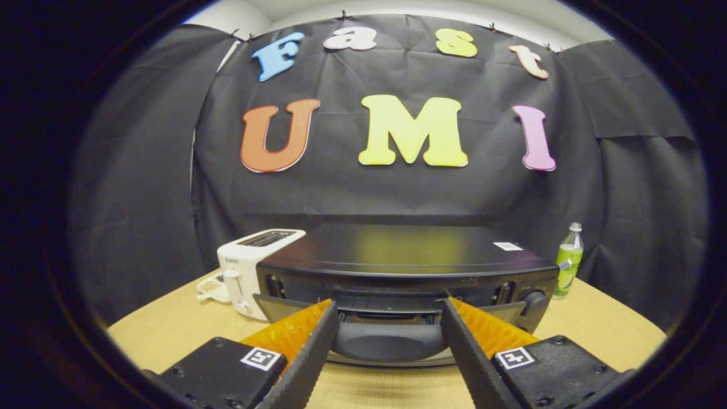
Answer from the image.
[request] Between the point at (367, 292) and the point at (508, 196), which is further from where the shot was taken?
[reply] The point at (508, 196).
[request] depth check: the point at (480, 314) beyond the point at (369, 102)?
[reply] No.
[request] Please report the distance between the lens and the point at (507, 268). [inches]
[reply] Approx. 6.7 inches.
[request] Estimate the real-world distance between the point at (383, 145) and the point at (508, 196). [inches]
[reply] Approx. 17.4 inches.
